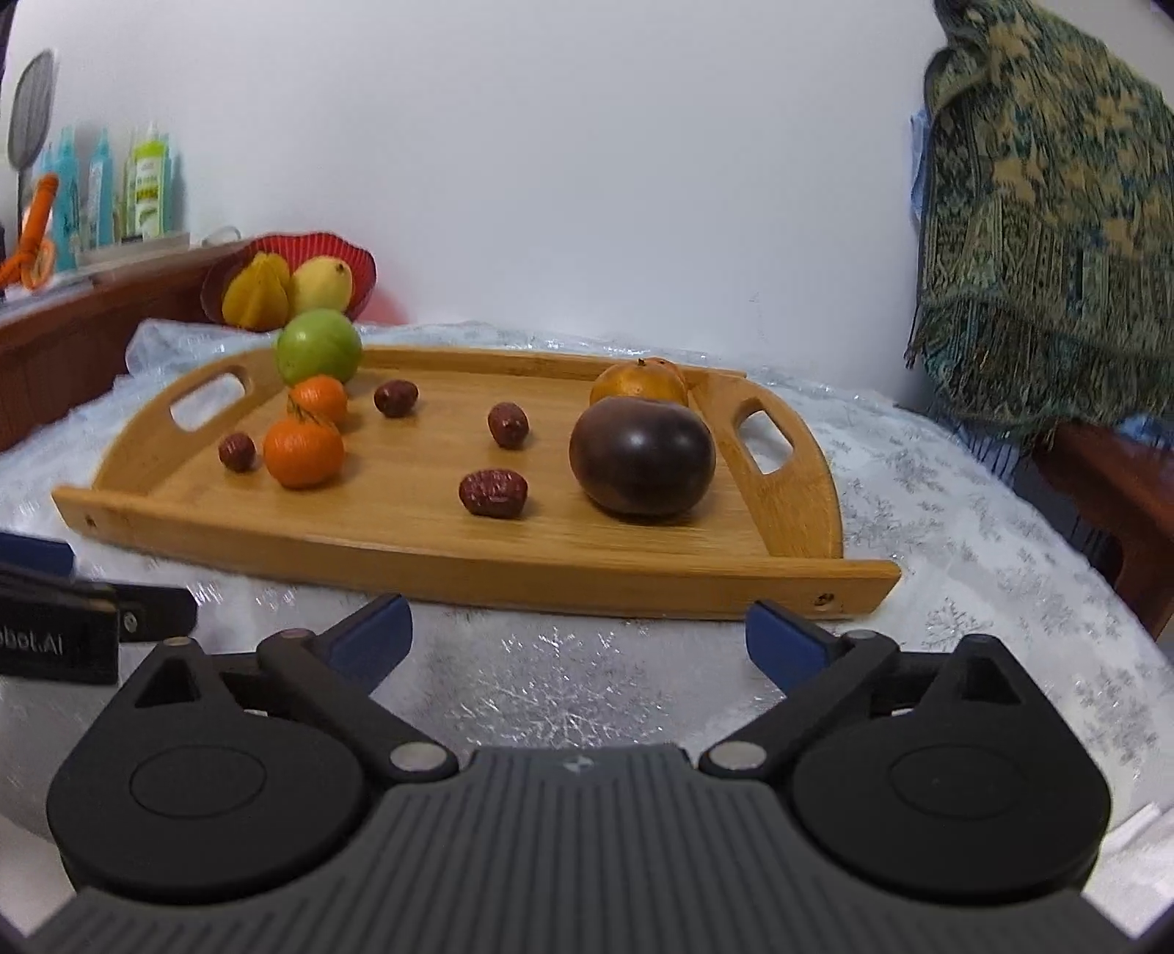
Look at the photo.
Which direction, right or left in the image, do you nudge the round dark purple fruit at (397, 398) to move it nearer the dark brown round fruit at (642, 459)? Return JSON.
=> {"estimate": "right"}
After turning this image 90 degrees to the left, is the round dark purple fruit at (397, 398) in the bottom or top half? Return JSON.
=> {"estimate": "bottom"}
